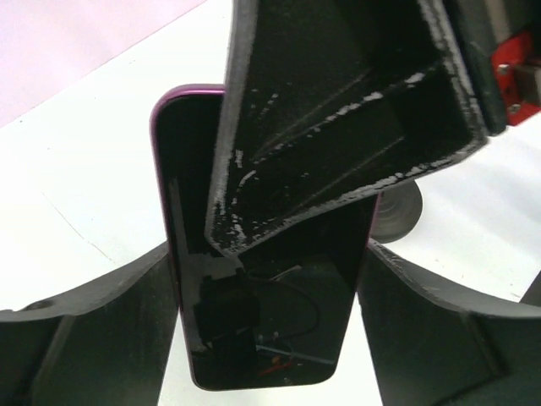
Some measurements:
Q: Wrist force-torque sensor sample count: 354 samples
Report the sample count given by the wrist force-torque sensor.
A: The wrist force-torque sensor's sample count is 354 samples.
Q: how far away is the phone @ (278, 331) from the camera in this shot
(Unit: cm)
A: 14.3cm
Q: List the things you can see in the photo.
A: A phone, gripper fingers, a dark round object, a white surface, a pink area
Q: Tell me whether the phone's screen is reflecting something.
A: Yes, the dark screen shows reflections.
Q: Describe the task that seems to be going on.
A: The gripper seems to be picking up or placing a phone near a dark round object, possibly a stand.
